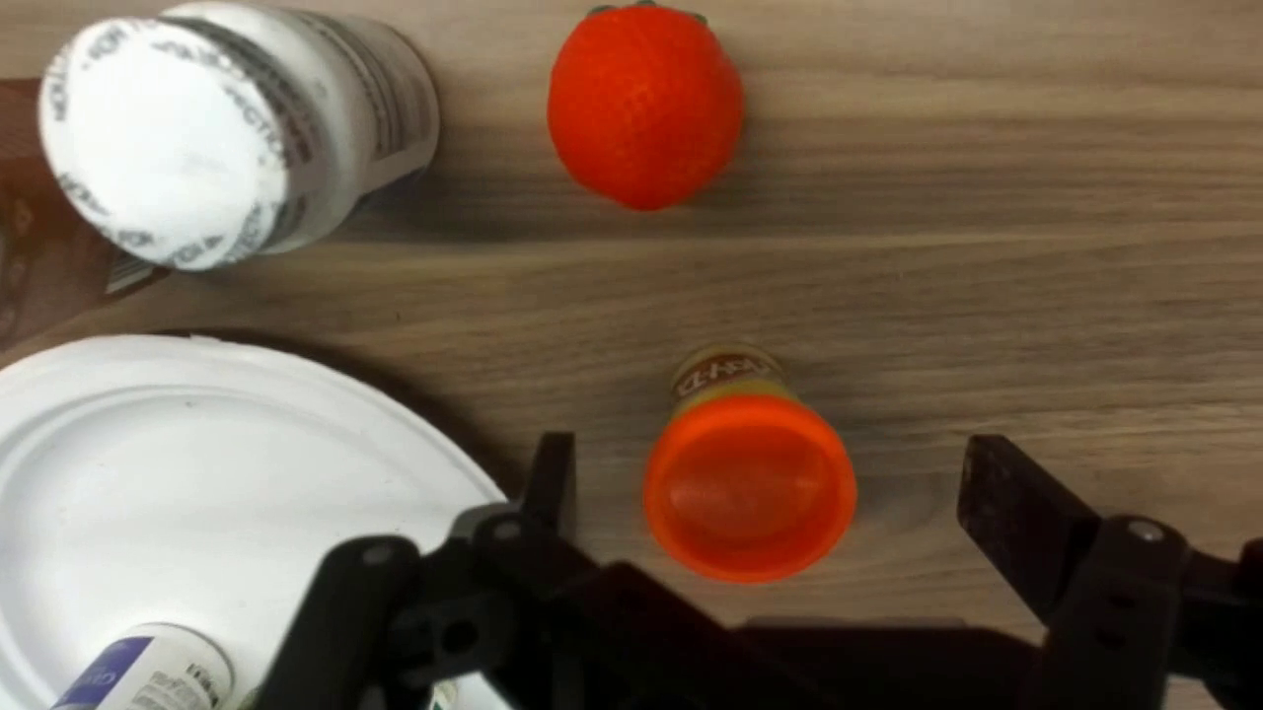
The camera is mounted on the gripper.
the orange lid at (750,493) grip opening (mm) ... 50
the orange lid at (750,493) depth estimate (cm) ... 18
